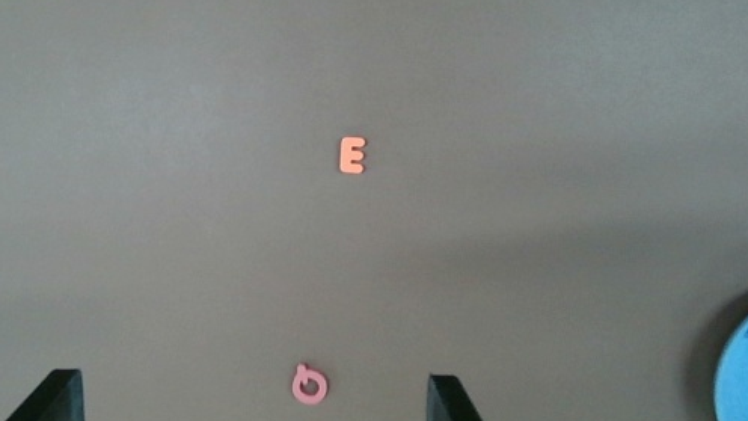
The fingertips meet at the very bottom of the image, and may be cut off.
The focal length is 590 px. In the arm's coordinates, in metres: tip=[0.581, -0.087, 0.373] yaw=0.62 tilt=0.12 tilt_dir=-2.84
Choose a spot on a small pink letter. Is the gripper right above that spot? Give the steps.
Small pink letter: at (306, 374)
Going straight down, the gripper lands at: (329, 227)
Offset right in the image ≈ -0.024 m
Offset up in the image ≈ -0.138 m
Image right, in the arm's axes = (cos(yaw), sin(yaw)) = (cos(0.62), sin(0.62)) = (0.814, 0.581)
Image up, in the arm's axes = (-sin(yaw), cos(yaw)) = (-0.581, 0.814)
Move = offset right * image right + offset up * image up = -0.024 * (0.814, 0.581) + (-0.138) * (-0.581, 0.814) = (0.061, -0.126) m
New position = tip + move = (0.581, -0.087) + (0.061, -0.126) = (0.642, -0.213) m
Distance to move = sqrt(0.061^2 + (-0.126)^2) = 0.140 m
Lined up (within 0.02 m)? 0.140 >= 0.02, so no
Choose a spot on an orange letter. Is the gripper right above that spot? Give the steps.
Orange letter: at (350, 160)
Going straight down, the gripper lands at: (329, 227)
Offset right in the image ≈ 0.020 m
Offset up in the image ≈ 0.062 m
Image right, in the arm's axes = (cos(yaw), sin(yaw)) = (cos(0.62), sin(0.62)) = (0.814, 0.581)
Image up, in the arm's axes = (-sin(yaw), cos(yaw)) = (-0.581, 0.814)
Move = offset right * image right + offset up * image up = 0.020 * (0.814, 0.581) + 0.062 * (-0.581, 0.814) = (-0.020, 0.062) m
New position = tip + move = (0.581, -0.087) + (-0.020, 0.062) = (0.561, -0.025) m
Distance to move = sqrt((-0.020)^2 + 0.062^2) = 0.065 m
Lined up (within 0.02 m)? 0.065 >= 0.02, so no
